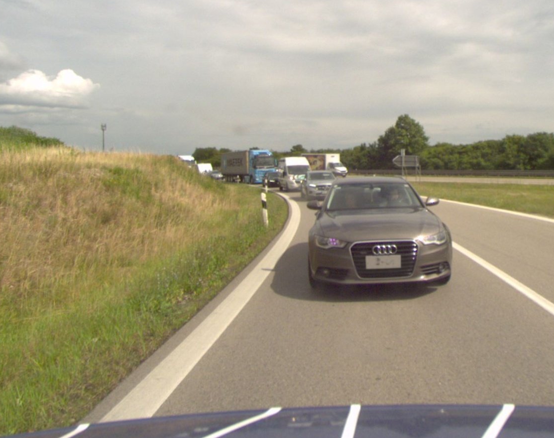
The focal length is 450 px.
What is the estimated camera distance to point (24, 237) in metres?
10.0

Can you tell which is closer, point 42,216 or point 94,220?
point 42,216

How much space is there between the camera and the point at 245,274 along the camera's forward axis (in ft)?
26.6

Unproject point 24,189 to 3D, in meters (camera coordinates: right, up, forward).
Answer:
(-5.99, 0.80, 12.48)

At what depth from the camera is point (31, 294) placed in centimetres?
827

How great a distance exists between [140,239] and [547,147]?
232 ft

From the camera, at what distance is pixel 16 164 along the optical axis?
575 inches

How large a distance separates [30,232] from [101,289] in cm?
243

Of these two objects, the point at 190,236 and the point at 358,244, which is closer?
the point at 358,244

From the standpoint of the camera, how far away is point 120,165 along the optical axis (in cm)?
1999

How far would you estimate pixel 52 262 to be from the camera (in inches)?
378

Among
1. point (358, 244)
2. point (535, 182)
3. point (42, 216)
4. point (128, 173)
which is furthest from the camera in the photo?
point (535, 182)

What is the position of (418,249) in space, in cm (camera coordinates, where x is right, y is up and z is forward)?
(181, -38, 547)

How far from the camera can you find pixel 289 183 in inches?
1330

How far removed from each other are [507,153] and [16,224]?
70494mm

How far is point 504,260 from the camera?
7639 mm

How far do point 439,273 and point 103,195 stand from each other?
38.9 ft

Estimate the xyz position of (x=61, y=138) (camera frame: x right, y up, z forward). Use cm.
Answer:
(-3367, 1353, 8042)

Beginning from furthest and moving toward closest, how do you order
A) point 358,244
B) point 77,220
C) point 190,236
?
point 190,236 → point 77,220 → point 358,244

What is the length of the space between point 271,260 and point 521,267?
4.56 metres

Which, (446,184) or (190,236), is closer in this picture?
(190,236)

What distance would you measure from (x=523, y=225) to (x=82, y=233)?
11038mm

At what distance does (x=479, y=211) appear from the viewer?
51.0ft
